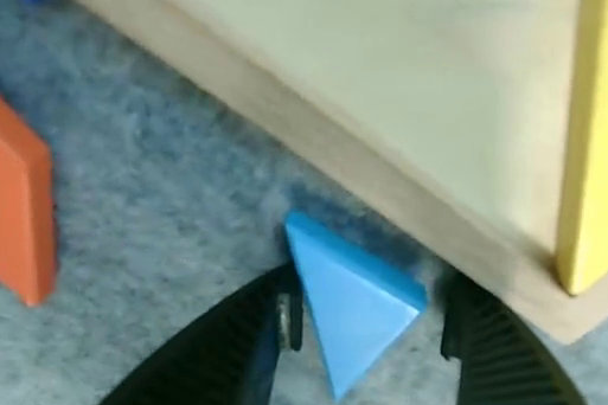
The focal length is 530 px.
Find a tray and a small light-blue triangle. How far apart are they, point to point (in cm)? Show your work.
Tray: pixel (298, 121), depth ≈ 9.1 cm
Small light-blue triangle: pixel (351, 310), depth ≈ 10.6 cm
Difference in the image plane ≈ 3.7 cm
Depth difference = 10.6 - 9.1 = 1.5 cm
Total distance = √(difference in the image plane² + depth difference²) = √(3.7² + 1.5²) = 4.0 cm
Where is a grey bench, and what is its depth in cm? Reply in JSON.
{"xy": [157, 205], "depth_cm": 10.8}
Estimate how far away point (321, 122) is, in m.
0.09
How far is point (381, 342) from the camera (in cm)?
10.9
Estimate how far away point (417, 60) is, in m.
0.09
